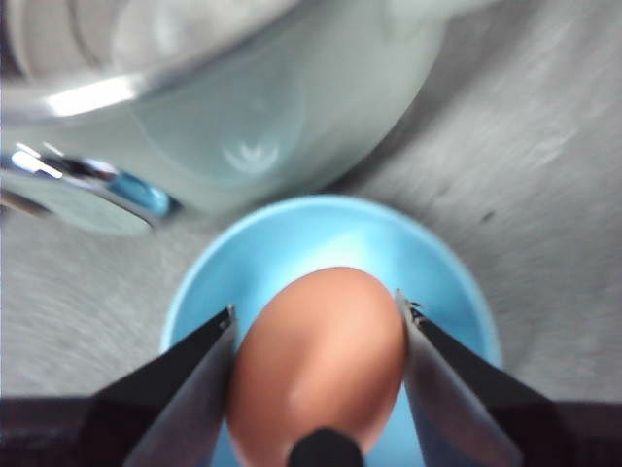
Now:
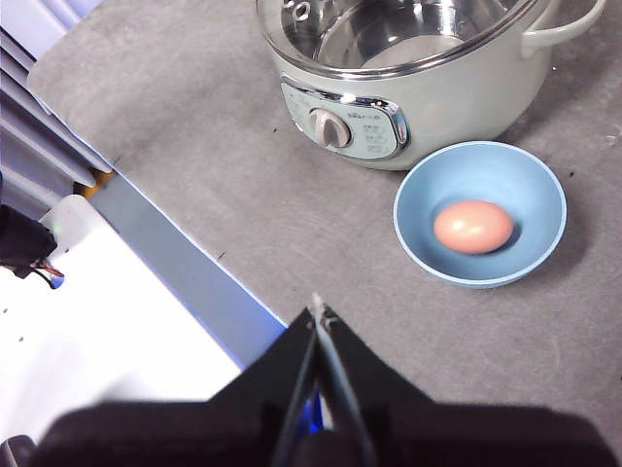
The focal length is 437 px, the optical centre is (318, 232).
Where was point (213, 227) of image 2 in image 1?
out of view
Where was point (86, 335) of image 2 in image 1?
out of view
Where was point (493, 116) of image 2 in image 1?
[345, 141]
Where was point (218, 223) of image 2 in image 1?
out of view
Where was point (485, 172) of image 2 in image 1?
[341, 242]
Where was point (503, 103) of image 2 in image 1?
[363, 116]
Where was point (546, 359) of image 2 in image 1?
out of view
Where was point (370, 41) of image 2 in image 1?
out of view
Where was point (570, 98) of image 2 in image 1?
[484, 67]
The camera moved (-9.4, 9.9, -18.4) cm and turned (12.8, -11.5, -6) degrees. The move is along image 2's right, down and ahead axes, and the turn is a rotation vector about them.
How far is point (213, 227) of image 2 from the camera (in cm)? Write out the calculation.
In image 1: out of view, so can't triangulate
Estimated depth ≈ 46.3 cm
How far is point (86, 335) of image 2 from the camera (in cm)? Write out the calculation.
In image 1: out of view, so can't triangulate
Estimated depth ≈ 45.4 cm
